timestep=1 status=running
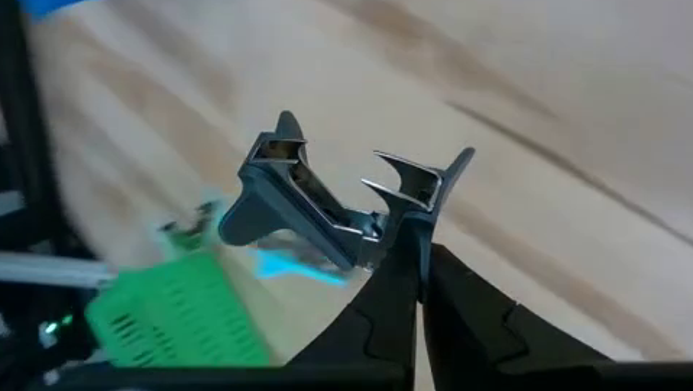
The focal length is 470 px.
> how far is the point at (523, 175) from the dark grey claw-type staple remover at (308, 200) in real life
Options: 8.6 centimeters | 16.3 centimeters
8.6 centimeters
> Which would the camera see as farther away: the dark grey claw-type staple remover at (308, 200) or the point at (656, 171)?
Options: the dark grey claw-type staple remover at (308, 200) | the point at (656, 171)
the point at (656, 171)
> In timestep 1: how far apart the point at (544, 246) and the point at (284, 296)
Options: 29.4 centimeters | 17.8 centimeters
17.8 centimeters
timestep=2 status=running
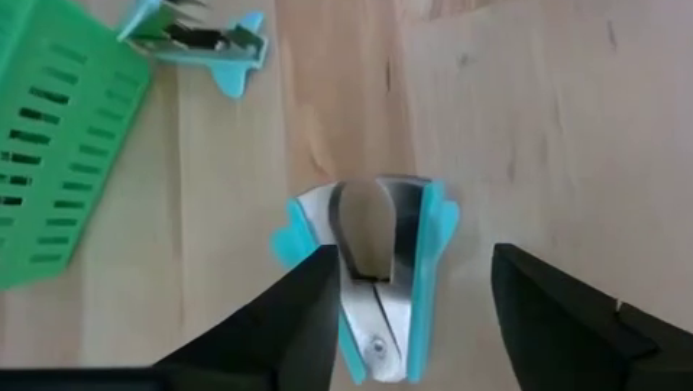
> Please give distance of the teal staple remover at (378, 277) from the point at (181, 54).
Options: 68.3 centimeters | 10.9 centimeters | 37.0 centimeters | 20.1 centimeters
10.9 centimeters
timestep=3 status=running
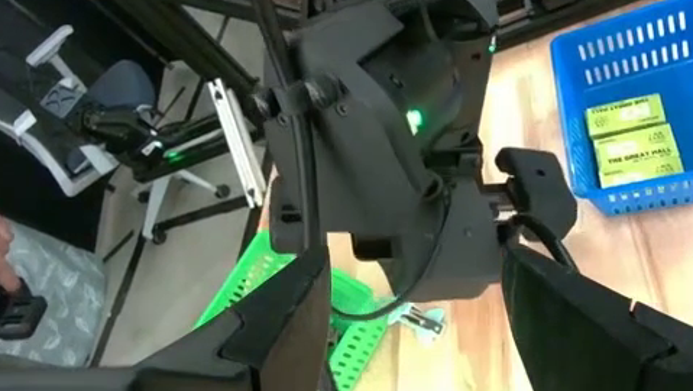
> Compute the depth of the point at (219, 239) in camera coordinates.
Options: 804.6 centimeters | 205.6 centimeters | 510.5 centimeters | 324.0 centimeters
205.6 centimeters
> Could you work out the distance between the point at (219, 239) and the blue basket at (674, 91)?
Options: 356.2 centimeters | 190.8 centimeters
190.8 centimeters
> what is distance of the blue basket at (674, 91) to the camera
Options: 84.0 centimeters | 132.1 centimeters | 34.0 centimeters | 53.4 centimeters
34.0 centimeters
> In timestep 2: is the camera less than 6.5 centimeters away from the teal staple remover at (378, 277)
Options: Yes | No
No
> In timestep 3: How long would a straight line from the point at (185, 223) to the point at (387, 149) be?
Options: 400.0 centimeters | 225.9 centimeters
225.9 centimeters
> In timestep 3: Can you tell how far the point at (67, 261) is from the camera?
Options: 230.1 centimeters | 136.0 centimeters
230.1 centimeters
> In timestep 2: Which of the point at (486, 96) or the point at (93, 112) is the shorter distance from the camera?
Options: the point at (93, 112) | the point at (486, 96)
the point at (486, 96)
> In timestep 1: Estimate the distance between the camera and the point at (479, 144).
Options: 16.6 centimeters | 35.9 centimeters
16.6 centimeters
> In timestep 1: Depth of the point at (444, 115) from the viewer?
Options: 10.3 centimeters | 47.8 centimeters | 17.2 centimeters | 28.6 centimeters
17.2 centimeters
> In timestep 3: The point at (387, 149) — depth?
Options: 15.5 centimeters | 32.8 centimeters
15.5 centimeters
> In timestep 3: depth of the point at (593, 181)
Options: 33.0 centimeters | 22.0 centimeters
33.0 centimeters
